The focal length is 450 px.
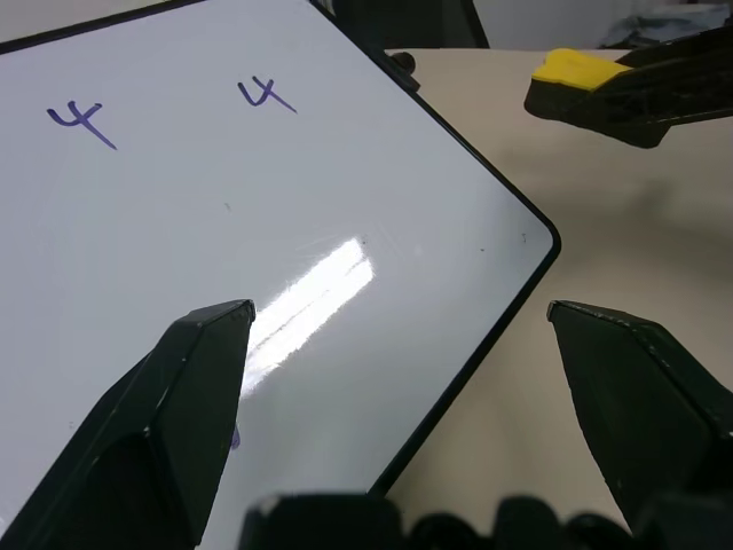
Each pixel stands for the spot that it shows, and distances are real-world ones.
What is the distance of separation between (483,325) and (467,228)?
45mm

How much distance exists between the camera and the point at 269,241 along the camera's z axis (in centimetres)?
16.8

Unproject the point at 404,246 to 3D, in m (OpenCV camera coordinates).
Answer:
(0.015, -0.012, 0.181)

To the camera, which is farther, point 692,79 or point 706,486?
point 692,79

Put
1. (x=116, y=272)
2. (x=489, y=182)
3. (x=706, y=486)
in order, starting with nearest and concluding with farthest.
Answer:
(x=706, y=486)
(x=116, y=272)
(x=489, y=182)

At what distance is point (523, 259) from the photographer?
0.618 ft

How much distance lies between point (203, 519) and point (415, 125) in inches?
7.39

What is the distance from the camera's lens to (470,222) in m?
0.19

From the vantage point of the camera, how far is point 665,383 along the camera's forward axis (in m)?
0.07

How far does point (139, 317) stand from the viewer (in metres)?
0.14

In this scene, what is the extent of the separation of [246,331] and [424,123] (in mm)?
154

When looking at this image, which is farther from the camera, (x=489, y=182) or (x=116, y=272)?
(x=489, y=182)

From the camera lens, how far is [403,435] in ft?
0.46

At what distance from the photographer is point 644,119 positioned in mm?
183

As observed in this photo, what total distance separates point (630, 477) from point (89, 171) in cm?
17.7

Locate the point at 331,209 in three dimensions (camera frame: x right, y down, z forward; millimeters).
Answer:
(-14, -27, 181)

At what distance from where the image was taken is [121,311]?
139 mm

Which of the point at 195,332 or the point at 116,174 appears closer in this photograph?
the point at 195,332

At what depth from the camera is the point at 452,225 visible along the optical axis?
191mm

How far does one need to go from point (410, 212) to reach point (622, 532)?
0.466ft

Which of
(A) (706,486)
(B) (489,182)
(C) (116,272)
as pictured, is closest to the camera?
(A) (706,486)

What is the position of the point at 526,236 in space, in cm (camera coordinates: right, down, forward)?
(6.9, -1.7, 19.5)

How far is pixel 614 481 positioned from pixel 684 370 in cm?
2.6
